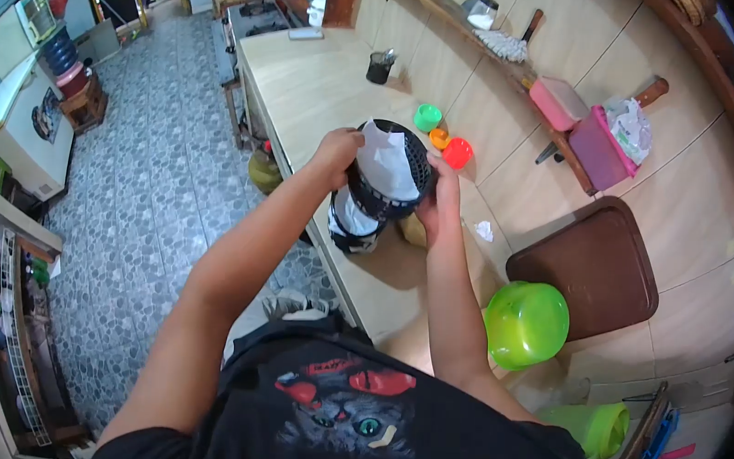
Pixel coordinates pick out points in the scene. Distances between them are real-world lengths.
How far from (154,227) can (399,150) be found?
4.992ft

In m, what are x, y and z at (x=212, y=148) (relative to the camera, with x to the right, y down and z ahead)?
(-1.009, -0.536, 1.609)

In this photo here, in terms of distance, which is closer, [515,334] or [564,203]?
[515,334]

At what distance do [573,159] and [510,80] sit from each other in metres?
0.202

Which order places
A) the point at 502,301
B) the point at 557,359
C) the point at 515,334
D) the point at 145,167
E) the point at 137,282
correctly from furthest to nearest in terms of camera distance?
the point at 145,167 → the point at 137,282 → the point at 557,359 → the point at 502,301 → the point at 515,334

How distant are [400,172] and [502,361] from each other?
0.457 metres

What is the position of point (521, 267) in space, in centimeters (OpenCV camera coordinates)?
(42.9, 10.3, 69.4)

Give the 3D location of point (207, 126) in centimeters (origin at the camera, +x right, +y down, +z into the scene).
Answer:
(-110.3, -72.5, 166.6)

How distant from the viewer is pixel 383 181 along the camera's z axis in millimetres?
482

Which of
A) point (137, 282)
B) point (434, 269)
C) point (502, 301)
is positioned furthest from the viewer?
point (137, 282)

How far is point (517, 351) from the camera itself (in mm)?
500

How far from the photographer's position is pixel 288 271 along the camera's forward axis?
1438 millimetres

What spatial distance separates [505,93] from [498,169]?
229 mm

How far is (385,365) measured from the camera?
0.335 metres

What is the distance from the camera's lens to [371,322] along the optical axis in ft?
2.074

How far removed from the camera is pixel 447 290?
0.423 metres

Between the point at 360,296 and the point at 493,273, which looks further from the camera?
the point at 493,273

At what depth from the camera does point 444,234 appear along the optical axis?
0.449m

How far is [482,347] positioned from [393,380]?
7.92 inches

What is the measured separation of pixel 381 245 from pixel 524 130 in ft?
1.619

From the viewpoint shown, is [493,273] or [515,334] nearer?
[515,334]

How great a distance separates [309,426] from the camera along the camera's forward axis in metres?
0.195

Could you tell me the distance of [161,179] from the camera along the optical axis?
1.405 metres
